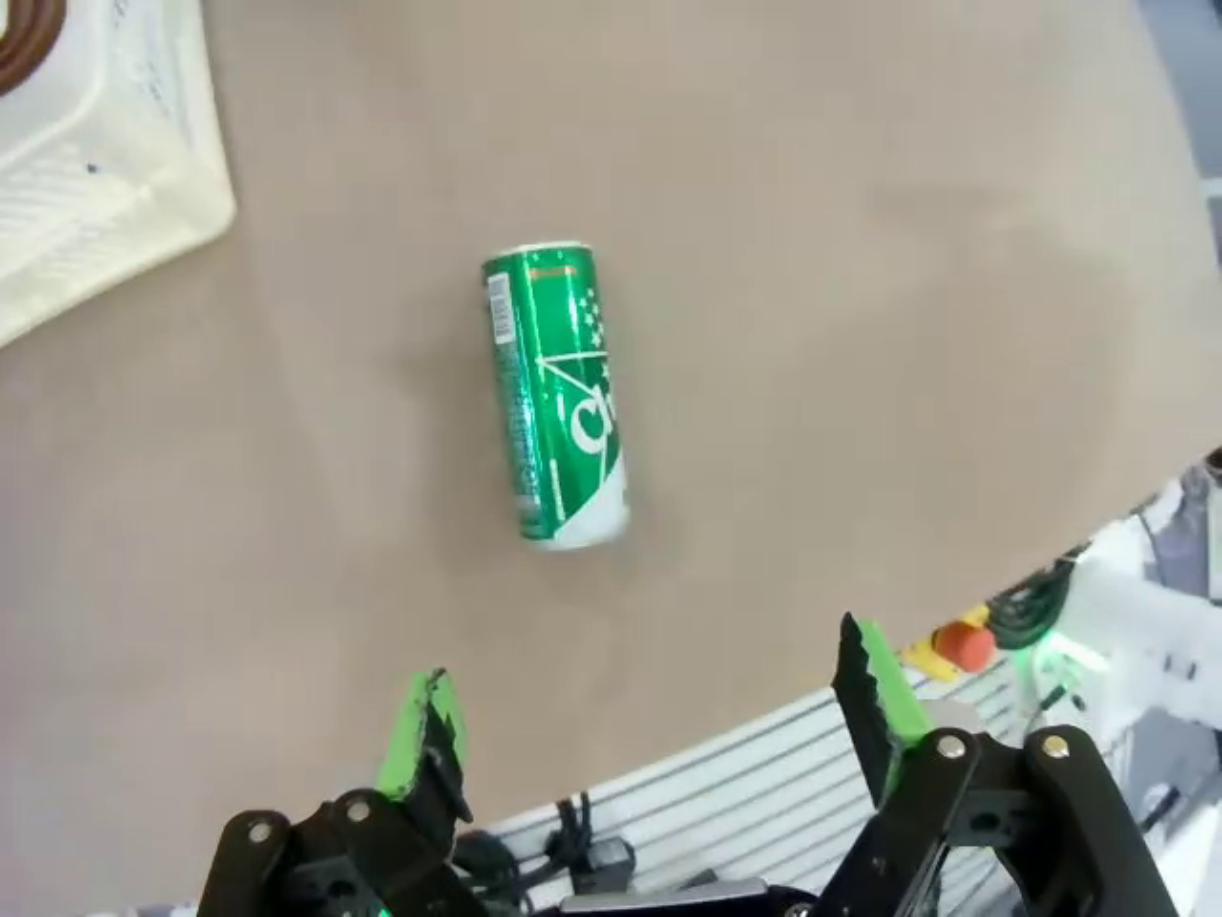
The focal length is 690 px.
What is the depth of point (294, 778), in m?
0.326
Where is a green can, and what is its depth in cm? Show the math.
Pixel: (556, 392)
Endpoints: (535, 245), (579, 548)
Apparent size = √((579 - 535)² + (548 - 245)²) = 306 px
Actual size ≈ 13.4 cm
Distance from the camera = focal length × actual size / apparent size = 690 × 13.4 / 306 = 30.2 cm
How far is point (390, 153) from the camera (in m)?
0.312
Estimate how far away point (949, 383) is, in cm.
40.2
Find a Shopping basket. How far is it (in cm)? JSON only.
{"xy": [96, 172], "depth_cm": 17.2}
